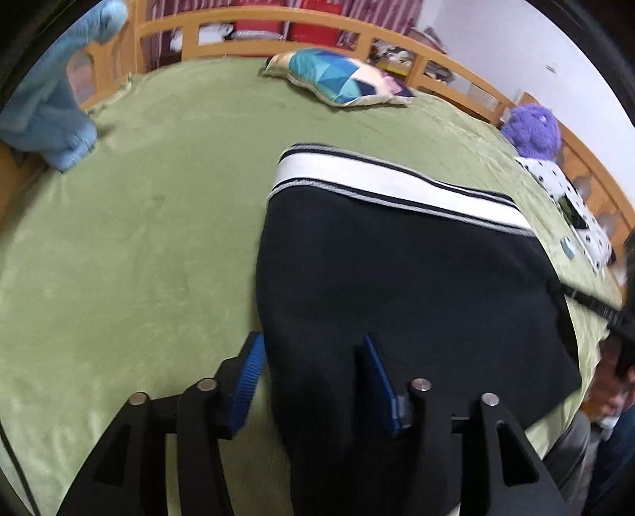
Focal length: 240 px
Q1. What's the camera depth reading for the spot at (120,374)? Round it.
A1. 13 cm

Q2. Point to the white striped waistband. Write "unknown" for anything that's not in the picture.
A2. (393,187)

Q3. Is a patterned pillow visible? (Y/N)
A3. Y

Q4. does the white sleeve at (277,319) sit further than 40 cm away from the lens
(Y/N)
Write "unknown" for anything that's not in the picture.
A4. unknown

